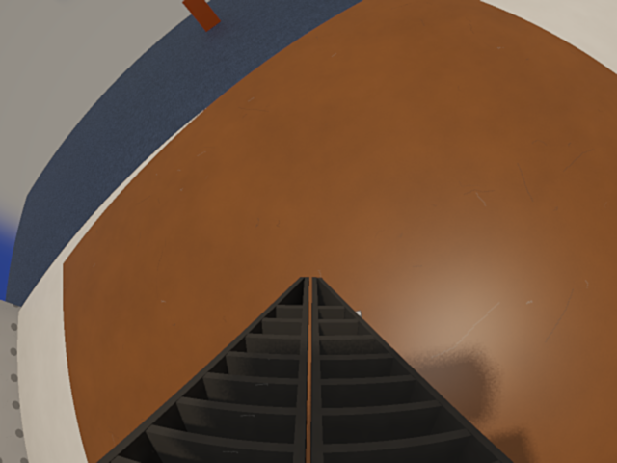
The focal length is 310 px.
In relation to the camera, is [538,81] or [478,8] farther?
[478,8]

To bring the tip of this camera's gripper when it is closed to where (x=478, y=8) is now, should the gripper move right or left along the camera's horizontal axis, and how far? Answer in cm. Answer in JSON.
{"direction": "right", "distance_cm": 15.6}

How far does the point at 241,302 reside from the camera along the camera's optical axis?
179mm

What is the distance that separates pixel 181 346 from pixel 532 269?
0.701ft

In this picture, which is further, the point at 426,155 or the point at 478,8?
the point at 478,8

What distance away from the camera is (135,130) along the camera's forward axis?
2.160 meters

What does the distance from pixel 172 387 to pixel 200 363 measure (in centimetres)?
3.3

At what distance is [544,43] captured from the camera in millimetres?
157

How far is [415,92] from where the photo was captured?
18.7 centimetres

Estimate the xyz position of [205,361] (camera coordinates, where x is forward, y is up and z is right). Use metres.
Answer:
(0.173, -0.082, -0.065)

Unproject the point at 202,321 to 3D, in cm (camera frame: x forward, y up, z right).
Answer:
(18.5, -5.9, -6.9)

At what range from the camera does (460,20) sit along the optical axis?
19.8 cm

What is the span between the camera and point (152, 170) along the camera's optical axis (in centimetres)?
28.6

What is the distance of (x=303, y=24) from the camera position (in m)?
1.742

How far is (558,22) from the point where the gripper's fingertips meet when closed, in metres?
0.304

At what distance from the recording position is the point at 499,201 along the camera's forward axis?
0.138 metres

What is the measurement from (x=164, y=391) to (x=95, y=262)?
18.0 centimetres

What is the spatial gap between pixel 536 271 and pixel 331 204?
0.120m

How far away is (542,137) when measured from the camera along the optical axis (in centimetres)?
13.8

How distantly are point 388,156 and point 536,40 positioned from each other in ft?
0.559

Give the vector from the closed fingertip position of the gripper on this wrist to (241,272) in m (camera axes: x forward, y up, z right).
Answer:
(0.078, -0.002, -0.043)

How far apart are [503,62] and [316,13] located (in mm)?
2118

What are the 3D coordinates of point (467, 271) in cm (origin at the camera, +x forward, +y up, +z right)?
(13.3, -1.9, 7.7)

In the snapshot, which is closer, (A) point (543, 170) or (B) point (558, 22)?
(A) point (543, 170)
